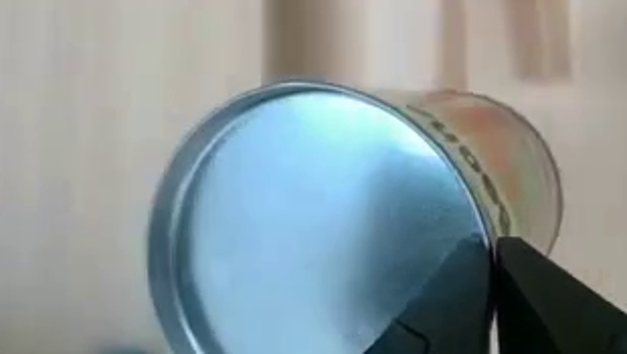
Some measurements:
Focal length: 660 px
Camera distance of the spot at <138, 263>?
Depth: 300 millimetres.
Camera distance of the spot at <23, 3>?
Depth: 330 millimetres.
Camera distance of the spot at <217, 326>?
Depth: 134 millimetres.
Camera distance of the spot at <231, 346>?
Depth: 133 millimetres.
